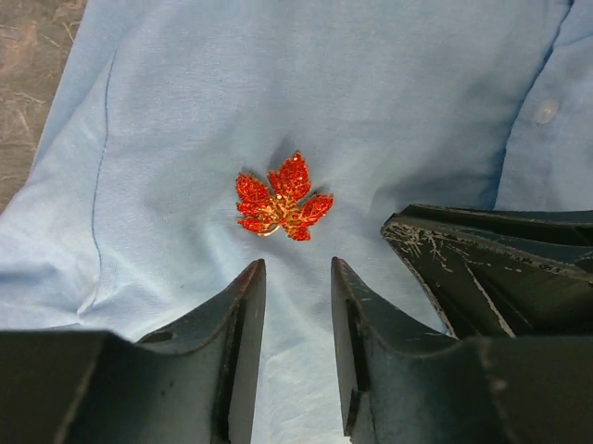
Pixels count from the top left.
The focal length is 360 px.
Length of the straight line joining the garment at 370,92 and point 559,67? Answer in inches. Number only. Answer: 3.4
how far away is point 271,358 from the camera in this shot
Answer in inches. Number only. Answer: 8.2
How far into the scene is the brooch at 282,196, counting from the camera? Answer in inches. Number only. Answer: 6.7
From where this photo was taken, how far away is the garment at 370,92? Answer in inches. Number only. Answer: 6.1
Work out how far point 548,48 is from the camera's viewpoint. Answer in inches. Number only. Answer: 6.1
